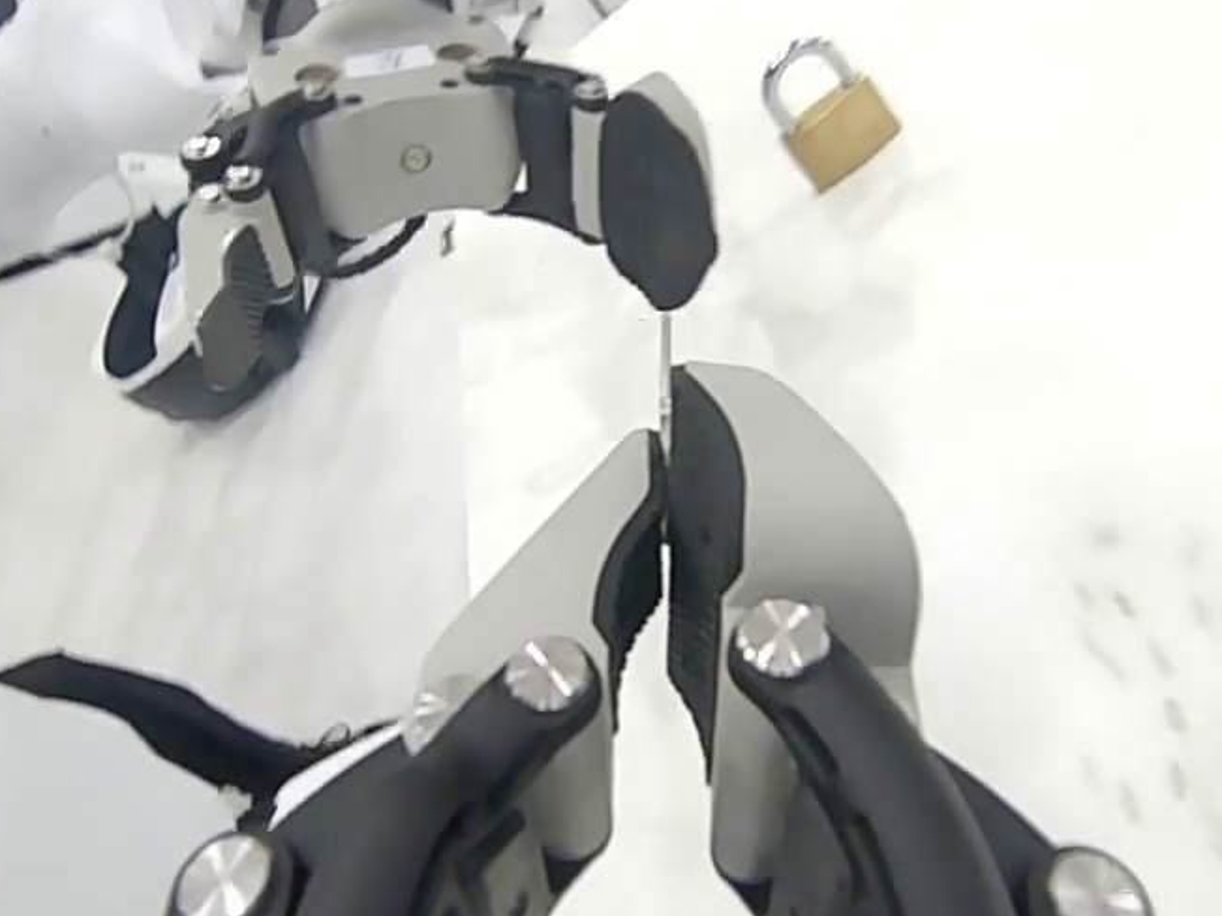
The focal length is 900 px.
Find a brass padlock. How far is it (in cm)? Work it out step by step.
Pixel: (845, 130)
Opposite edges: (783, 136), (866, 78)
Span in pixels = √((866 − 783)² + (136 − 78)²) = 101 px
Actual span ≈ 3.9 cm
Distance from the camera = focal length × actual span ÷ span in pixels = 900 × 3.9 ÷ 101 = 34.8 cm
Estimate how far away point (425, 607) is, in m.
1.535
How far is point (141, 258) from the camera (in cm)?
245.7
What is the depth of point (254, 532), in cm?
202.7
